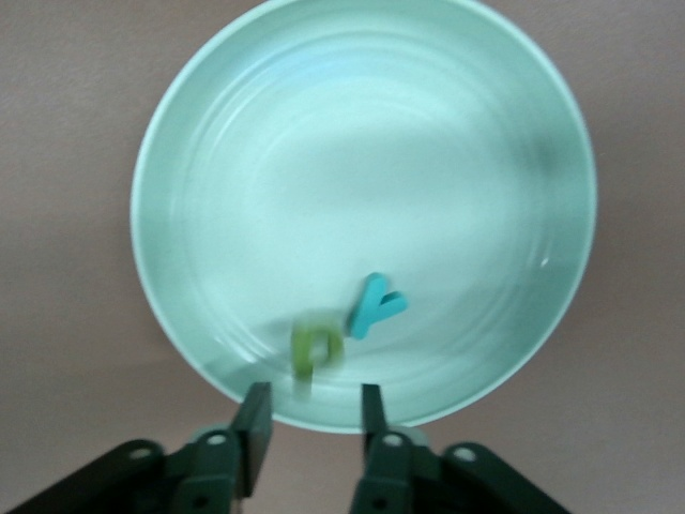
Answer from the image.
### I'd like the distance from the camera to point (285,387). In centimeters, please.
20.9 cm or so.

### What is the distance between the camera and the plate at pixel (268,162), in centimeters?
Roughly 18.3 cm from the viewpoint.

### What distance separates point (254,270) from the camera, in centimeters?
Around 19.7 cm.

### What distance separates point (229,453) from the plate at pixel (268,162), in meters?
Around 0.119 m, point to point.

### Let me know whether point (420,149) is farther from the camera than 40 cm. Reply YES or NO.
NO.

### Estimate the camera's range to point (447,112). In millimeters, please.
About 182 mm.

